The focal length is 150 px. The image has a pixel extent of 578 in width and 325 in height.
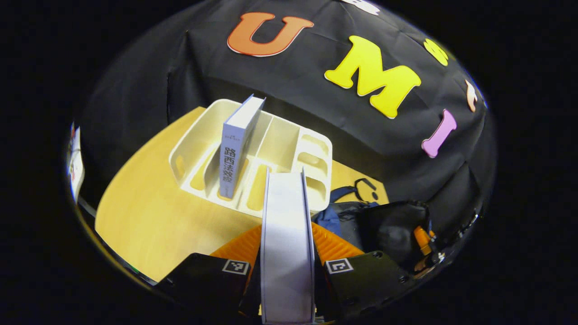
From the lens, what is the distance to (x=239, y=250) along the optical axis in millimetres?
83

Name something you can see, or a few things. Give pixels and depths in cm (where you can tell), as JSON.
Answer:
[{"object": "white plastic compartmented bookshelf", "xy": [311, 149], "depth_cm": 36.3}, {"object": "pale wooden bench", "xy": [149, 221]}, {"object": "white-edged paperback book", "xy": [286, 234], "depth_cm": 10.3}]

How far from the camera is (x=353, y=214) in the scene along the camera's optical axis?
0.414 m

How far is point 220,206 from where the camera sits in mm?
297

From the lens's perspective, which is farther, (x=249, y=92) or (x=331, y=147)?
(x=249, y=92)

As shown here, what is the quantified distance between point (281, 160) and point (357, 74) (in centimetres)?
47.3

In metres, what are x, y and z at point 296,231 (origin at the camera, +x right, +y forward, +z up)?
(0.007, 0.106, -0.063)

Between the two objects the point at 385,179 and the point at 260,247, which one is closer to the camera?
the point at 260,247

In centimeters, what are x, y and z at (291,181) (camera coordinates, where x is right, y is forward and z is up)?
(0.4, 15.2, -2.0)

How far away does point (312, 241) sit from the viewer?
9.5cm

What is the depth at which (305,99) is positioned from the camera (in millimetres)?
485

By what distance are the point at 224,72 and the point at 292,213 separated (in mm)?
619

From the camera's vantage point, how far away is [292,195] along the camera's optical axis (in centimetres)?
13.7

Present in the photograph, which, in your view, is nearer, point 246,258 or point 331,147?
point 246,258

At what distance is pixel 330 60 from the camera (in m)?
0.364

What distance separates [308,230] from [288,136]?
1.079 feet

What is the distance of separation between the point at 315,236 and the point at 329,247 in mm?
19

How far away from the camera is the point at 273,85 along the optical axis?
46.1 cm
